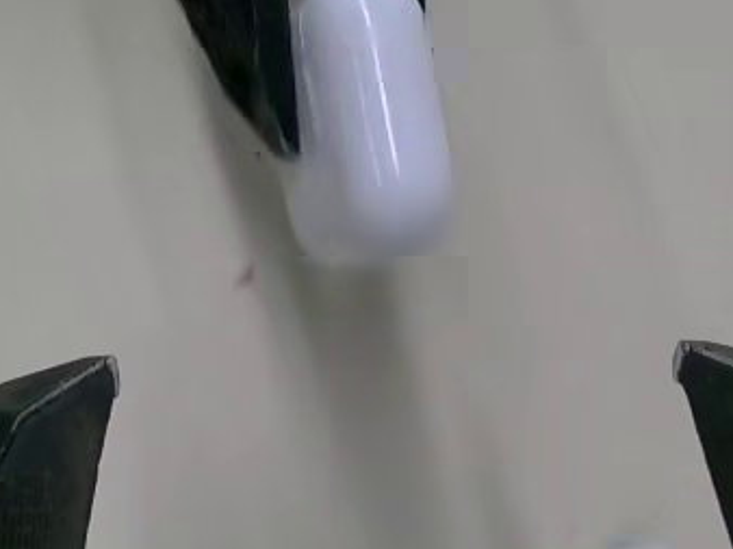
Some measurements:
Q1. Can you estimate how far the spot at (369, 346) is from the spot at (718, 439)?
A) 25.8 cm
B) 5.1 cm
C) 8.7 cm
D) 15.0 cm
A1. D

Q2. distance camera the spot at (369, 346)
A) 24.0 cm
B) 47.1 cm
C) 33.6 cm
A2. A

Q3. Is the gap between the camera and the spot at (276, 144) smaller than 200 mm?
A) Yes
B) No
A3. A

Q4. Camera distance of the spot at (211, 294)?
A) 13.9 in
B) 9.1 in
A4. B

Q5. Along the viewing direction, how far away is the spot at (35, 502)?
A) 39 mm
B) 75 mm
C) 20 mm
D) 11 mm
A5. B

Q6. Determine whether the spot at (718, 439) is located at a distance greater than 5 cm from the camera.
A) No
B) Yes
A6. B

